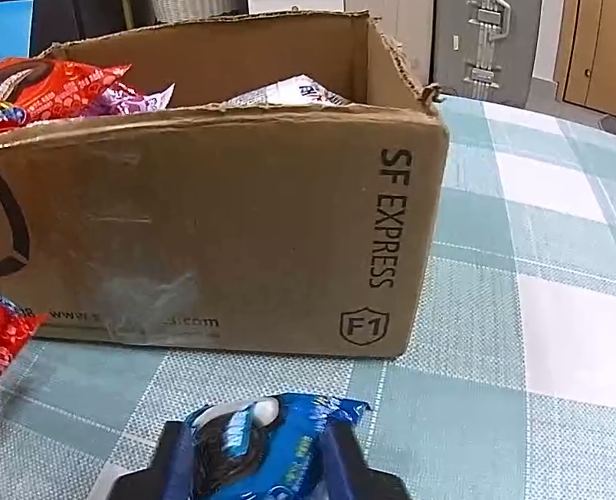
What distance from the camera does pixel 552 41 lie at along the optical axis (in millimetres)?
1762

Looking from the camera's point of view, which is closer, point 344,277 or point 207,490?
point 207,490

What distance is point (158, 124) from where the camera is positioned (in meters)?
0.126

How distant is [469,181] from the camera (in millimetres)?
312

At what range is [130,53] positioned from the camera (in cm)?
26.1

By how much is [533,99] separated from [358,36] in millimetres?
1977

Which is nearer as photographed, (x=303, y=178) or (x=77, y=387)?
(x=303, y=178)

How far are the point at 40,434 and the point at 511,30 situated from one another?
66.32 inches

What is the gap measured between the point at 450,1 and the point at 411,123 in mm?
1579

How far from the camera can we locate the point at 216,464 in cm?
10.5

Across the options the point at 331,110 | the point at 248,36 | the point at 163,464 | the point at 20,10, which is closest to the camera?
the point at 163,464

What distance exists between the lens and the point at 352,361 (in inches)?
7.50

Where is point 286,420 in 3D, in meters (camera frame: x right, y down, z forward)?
(-0.005, 0.043, 0.114)

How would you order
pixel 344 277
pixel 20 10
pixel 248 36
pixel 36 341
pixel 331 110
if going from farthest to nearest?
1. pixel 20 10
2. pixel 248 36
3. pixel 36 341
4. pixel 344 277
5. pixel 331 110

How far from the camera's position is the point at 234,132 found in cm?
12.5

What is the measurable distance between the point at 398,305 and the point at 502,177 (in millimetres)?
201

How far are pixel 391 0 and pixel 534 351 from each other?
1595 mm

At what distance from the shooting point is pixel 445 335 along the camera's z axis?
0.202 m

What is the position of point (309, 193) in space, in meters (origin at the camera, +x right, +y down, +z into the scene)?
(0.001, -0.016, 0.136)

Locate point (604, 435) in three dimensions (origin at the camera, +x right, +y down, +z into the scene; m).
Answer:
(0.127, 0.071, 0.158)

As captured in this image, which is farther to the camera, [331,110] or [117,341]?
[117,341]

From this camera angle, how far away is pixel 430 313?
0.213 metres

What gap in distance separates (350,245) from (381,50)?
0.106m
